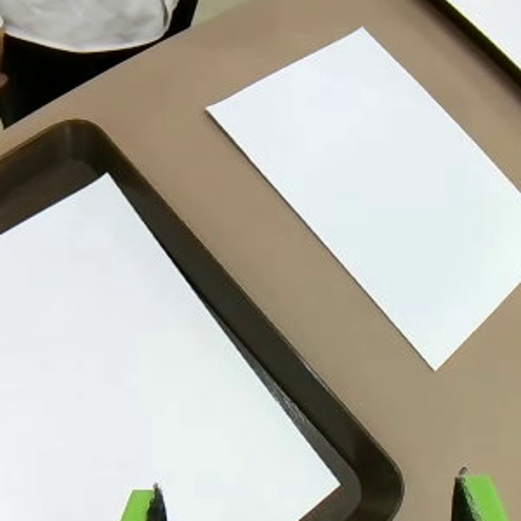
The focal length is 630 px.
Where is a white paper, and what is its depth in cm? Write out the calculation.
Pixel: (400, 191)
Endpoints: (289, 66), (498, 305)
Apparent span = √((498 - 289)² + (305 - 66)²) = 317 px
Real span ≈ 29.5 cm
Distance from the camera = focal length × real span / apparent span = 630 × 29.5 / 317 = 58.6 cm
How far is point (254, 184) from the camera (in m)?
0.51
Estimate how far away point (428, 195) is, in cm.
55.6
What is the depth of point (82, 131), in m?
0.46
